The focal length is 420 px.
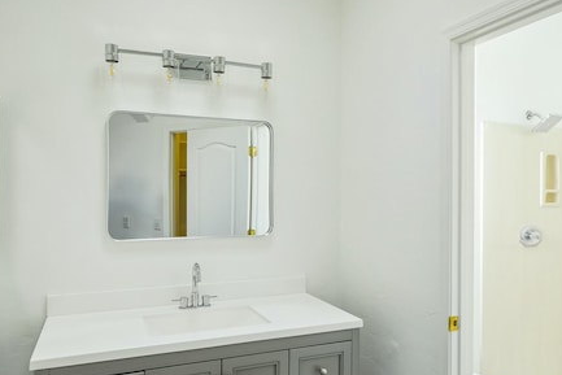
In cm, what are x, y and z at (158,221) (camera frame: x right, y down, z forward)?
(-59, 16, 204)

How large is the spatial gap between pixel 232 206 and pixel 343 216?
0.64 m

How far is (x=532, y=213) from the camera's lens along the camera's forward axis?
277 cm

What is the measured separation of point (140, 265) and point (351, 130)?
129 cm

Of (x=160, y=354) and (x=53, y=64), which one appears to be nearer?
(x=160, y=354)

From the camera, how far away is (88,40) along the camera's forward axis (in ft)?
6.44

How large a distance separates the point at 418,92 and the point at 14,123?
5.71 feet

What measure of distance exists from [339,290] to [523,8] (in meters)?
1.59

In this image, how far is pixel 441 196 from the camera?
1672 millimetres

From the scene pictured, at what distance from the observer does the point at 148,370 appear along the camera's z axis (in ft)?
4.78

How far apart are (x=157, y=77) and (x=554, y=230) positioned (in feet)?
8.82

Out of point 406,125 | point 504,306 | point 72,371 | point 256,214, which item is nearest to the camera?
point 72,371

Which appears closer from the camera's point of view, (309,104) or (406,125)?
(406,125)

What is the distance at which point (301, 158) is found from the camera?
7.70ft

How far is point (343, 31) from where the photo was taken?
7.98 ft

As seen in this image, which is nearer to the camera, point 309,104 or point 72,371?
point 72,371

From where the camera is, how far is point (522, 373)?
273 cm

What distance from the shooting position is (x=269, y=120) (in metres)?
2.27

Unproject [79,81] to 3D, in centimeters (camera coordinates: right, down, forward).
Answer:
(-91, -48, 194)

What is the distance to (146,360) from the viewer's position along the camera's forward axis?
1.46m

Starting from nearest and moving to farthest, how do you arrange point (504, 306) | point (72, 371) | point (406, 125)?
point (72, 371) → point (406, 125) → point (504, 306)

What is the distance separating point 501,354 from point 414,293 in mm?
1361

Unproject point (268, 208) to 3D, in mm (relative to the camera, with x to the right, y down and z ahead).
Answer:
(-70, 112, 2247)
